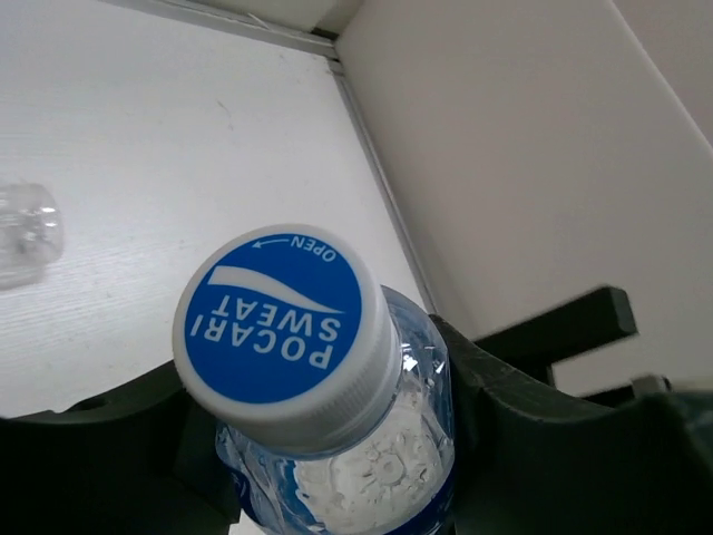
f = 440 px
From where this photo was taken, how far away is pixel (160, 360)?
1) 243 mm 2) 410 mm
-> 2)
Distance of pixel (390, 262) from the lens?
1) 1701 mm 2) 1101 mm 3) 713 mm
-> 3)
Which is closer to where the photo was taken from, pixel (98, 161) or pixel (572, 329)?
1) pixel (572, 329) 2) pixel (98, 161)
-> 1)
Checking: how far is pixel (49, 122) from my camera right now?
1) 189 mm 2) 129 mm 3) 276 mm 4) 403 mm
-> 4)
